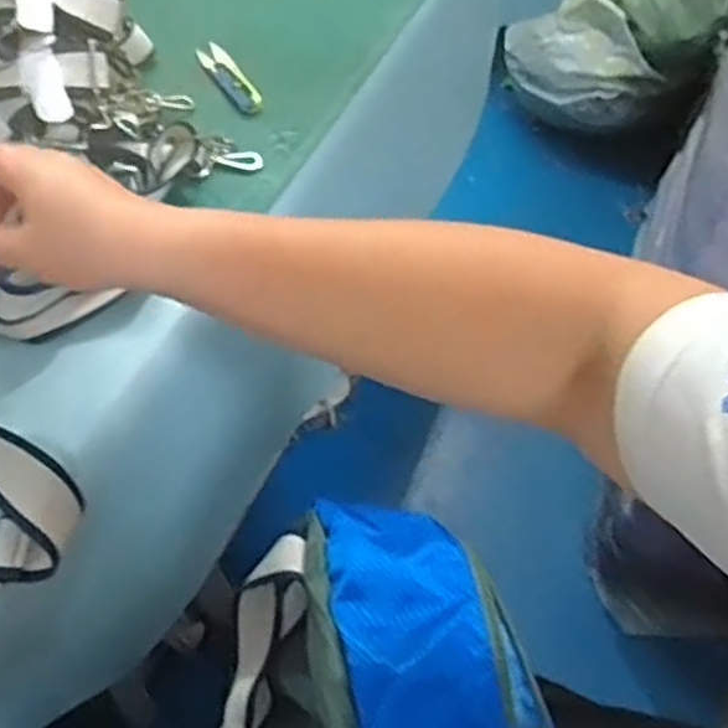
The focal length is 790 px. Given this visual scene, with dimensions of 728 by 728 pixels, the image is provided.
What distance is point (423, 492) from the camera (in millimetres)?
1225

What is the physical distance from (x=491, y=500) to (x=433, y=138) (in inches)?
20.90

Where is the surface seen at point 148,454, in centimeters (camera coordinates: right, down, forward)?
(-15.0, 6.2, 54.2)

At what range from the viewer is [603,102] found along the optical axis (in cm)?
161.4

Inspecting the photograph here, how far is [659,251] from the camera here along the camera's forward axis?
122.0cm

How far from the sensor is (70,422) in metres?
0.481

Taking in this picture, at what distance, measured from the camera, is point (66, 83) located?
53.3 centimetres

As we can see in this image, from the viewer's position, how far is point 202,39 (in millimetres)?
846

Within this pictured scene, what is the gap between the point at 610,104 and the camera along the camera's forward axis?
1620 mm

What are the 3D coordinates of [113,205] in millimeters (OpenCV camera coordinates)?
(-123, -78, 370)

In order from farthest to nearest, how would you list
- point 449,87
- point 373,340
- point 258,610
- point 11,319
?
point 449,87, point 258,610, point 11,319, point 373,340

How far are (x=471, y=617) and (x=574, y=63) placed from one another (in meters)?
1.376

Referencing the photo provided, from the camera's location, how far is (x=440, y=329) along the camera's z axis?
0.371 metres

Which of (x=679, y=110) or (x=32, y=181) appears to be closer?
(x=32, y=181)

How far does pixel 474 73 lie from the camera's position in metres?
1.010

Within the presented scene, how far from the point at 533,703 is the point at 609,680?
0.793 metres

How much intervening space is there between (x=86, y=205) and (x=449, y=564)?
0.987 ft

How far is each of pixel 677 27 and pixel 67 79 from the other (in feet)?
4.281

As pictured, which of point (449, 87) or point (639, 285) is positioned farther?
point (449, 87)

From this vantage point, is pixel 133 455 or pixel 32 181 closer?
pixel 32 181

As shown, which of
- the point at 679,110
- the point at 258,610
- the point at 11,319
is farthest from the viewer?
the point at 679,110

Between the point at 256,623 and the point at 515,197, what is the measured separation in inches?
52.25

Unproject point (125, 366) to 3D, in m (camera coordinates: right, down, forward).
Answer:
(-0.156, 0.001, 0.506)
